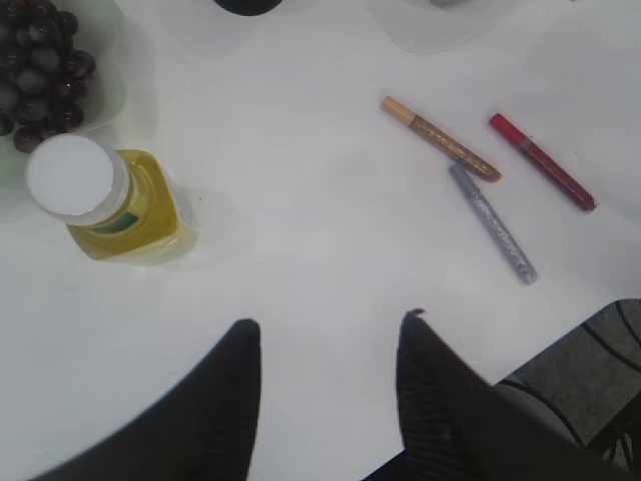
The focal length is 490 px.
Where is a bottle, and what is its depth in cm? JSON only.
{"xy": [116, 202], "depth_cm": 23.2}
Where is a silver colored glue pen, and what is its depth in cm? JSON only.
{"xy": [504, 239], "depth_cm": 45.0}
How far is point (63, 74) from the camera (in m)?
0.360
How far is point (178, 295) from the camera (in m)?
0.417
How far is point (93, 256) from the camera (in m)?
0.292
